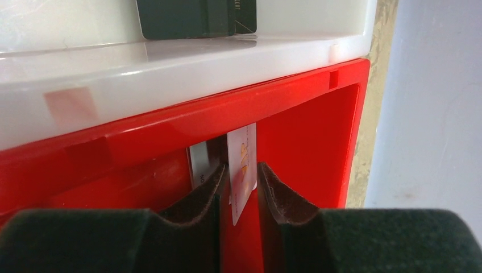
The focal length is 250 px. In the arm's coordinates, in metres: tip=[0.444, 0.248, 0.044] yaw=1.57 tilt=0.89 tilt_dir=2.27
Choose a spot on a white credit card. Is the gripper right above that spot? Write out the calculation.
White credit card: pixel (241, 137)
Where the gripper would land: (241, 164)
Error right in the image ≈ 0.003 m
Error up in the image ≈ 0.017 m
Image right, in the arm's axes = (cos(yaw), sin(yaw)) = (cos(1.57), sin(1.57)) = (0.001, 1.000)
Image up, in the arm's axes = (-sin(yaw), cos(yaw)) = (-1.000, 0.001)
Move = error right · image right + error up · image up = 0.003 · (0.001, 1.000) + 0.017 · (-1.000, 0.001) = (-0.017, 0.003) m
New position = tip + move = (0.444, 0.248) + (-0.017, 0.003) = (0.427, 0.251) m
Length of the move = √((-0.017)² + 0.003²) = 0.017 m
Lined up (within 0.02 m)? 0.017 < 0.02, so yes
